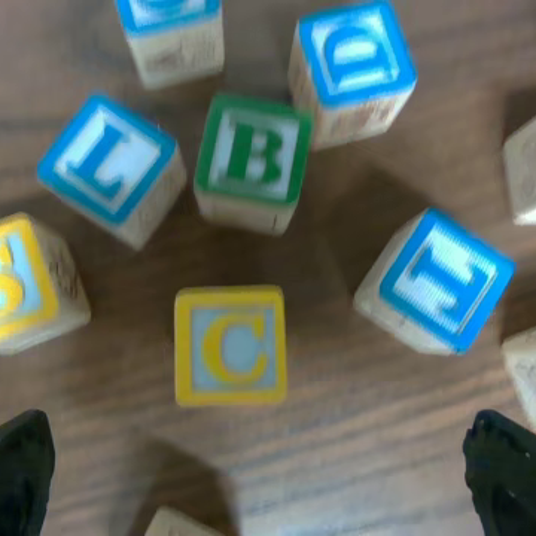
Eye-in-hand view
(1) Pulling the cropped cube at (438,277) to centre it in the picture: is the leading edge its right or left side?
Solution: Left
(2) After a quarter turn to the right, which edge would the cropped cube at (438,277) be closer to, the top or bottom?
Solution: Bottom
